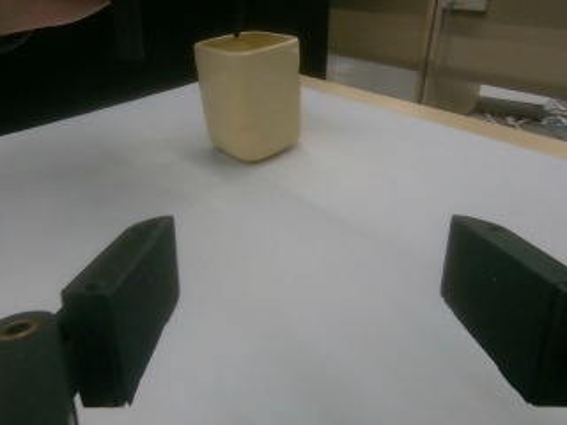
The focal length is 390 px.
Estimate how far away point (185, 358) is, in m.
0.217
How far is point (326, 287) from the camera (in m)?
0.255
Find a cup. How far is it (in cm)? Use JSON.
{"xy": [248, 64], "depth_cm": 33.9}
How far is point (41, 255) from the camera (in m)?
0.297
